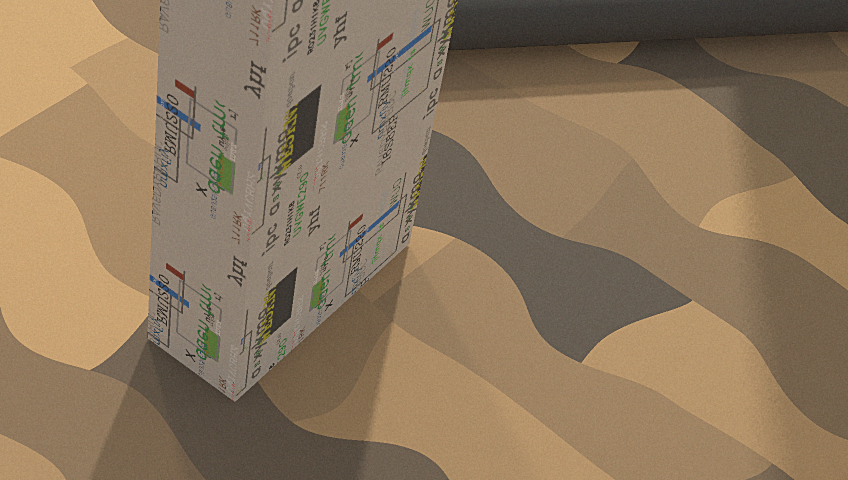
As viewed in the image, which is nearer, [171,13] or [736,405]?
[171,13]

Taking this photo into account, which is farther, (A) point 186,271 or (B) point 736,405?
(B) point 736,405

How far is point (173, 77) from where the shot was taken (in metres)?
0.49

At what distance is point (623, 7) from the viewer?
675 mm

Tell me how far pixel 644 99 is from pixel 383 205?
0.467ft

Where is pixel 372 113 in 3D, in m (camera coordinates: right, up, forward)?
(-0.015, 0.036, 0.529)

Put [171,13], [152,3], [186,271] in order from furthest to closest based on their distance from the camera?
[152,3] → [186,271] → [171,13]

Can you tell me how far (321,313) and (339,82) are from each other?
10.7 centimetres

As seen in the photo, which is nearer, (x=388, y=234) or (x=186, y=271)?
(x=186, y=271)

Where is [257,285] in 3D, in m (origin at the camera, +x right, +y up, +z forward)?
(-0.047, -0.013, 0.529)

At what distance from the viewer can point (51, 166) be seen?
2.023 ft

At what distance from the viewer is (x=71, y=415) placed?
55.4cm

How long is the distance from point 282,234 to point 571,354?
11.8 cm

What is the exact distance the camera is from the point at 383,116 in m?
0.54

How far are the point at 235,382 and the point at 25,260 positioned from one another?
8.5 cm

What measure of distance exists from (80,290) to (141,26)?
0.404 feet

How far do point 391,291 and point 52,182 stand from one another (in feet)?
0.39

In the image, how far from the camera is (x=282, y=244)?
0.53 meters

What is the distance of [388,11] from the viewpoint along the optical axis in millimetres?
499

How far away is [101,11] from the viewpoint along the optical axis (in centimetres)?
66.8

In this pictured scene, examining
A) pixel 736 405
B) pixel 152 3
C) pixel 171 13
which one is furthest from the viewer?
pixel 152 3

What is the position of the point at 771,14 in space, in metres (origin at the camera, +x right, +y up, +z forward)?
(0.128, 0.083, 0.690)

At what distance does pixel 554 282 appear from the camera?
613mm
